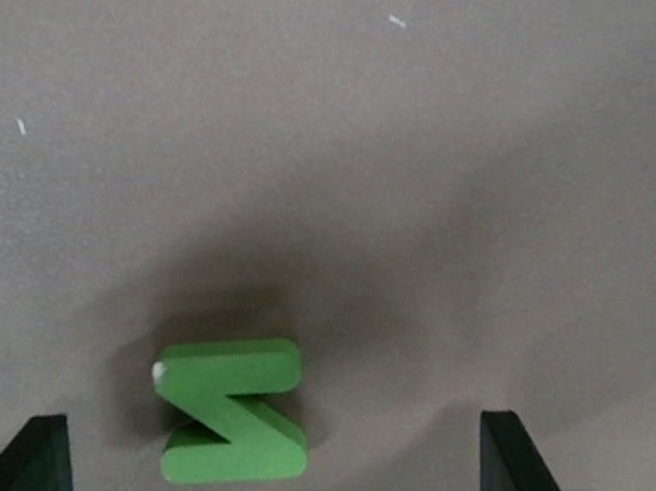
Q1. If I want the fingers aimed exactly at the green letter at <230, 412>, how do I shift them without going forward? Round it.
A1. left 1 cm and up 1 cm

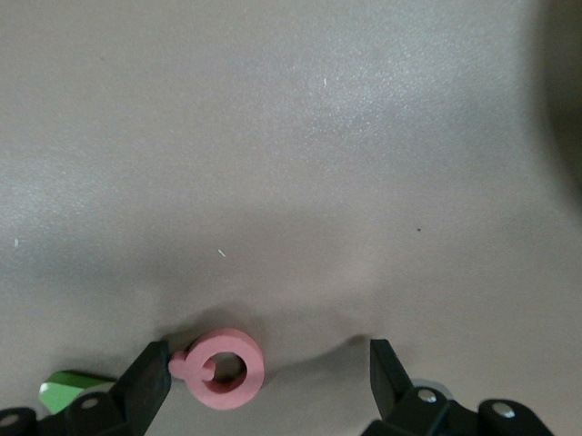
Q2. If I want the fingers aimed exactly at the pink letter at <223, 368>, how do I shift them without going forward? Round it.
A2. left 2 cm and down 0 cm

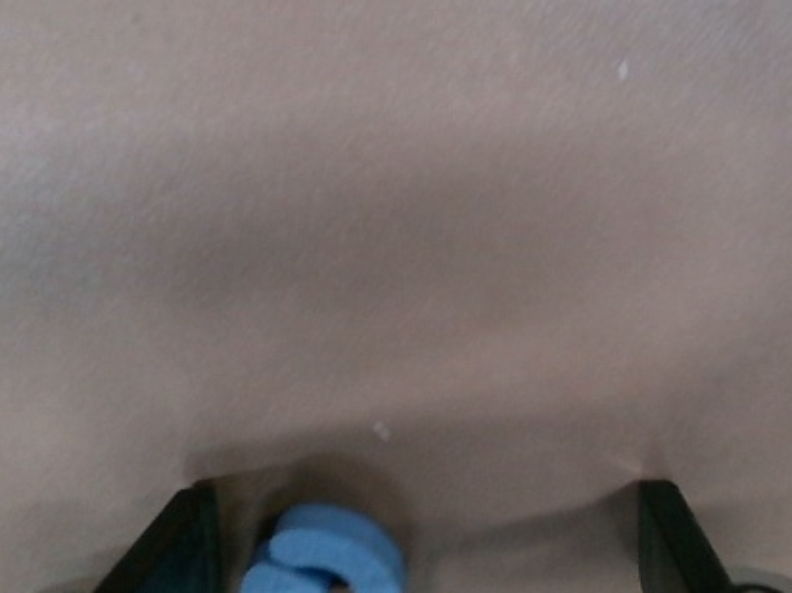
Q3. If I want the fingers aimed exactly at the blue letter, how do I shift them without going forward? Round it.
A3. left 2 cm and down 1 cm

